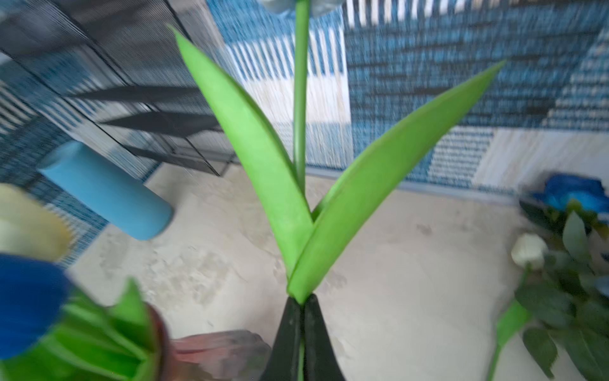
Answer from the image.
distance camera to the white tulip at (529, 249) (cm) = 27.4
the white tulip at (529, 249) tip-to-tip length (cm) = 4.4
